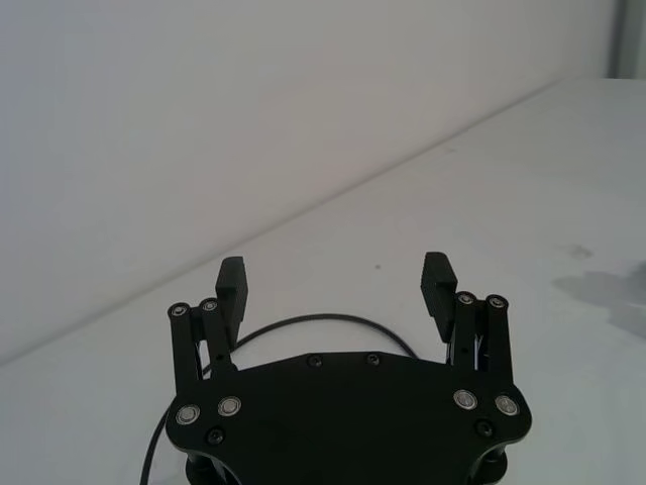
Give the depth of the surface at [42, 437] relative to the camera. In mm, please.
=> approximately 363 mm
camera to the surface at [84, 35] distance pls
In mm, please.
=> approximately 372 mm
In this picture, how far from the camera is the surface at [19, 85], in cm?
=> approximately 34.9 cm
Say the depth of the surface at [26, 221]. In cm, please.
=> approximately 38.9 cm
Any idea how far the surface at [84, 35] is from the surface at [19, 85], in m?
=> approximately 0.074 m
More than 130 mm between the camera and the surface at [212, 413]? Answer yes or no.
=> no
